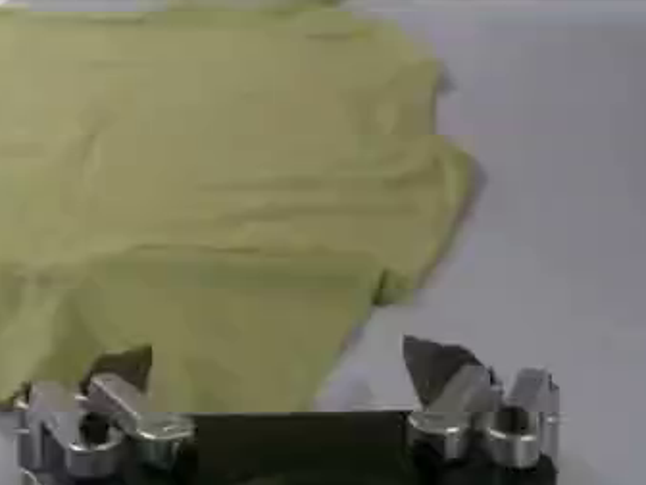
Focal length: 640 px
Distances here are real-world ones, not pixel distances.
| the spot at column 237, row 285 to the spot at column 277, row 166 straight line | 10.4cm. |
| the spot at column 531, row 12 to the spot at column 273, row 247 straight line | 41.0cm. |
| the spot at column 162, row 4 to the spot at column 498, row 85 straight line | 33.3cm. |
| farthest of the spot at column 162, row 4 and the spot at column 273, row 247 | The spot at column 162, row 4. |
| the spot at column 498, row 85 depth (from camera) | 46.2cm. |
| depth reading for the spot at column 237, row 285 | 28.5cm. |
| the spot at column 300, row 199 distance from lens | 34.0cm. |
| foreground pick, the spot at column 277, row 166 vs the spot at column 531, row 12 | The spot at column 277, row 166. |
